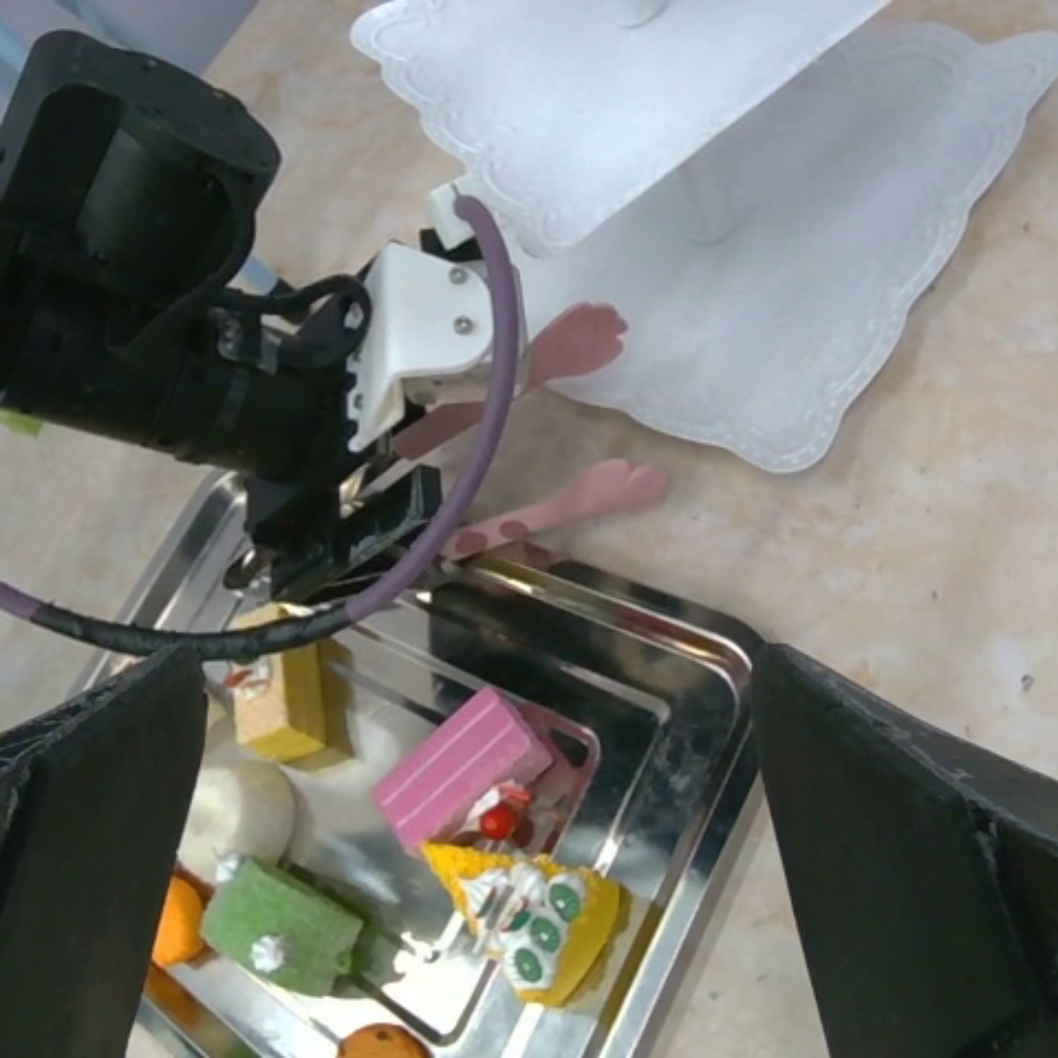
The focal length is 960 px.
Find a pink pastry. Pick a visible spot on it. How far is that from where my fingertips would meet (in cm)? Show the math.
Where the fingertips would meet: at (477, 667), depth ≈ 14.9 cm
Pink pastry: at (486, 750), depth ≈ 37.3 cm
Forward = object depth - fingertip depth = 37.3 - 14.9 = 22.4 cm
Right of the fingertips ≈ -0.3 cm
Down from the fingertips ≈ 6.3 cm
Straight-line distance = √(forward² + right² + down²) = √(22.4² + (-0.3)² + 6.3²) = 23.3 cm
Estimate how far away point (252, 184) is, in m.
0.271
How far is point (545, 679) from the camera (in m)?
0.407
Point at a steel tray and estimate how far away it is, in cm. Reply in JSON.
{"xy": [596, 649], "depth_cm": 40.3}
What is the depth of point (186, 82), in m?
0.273
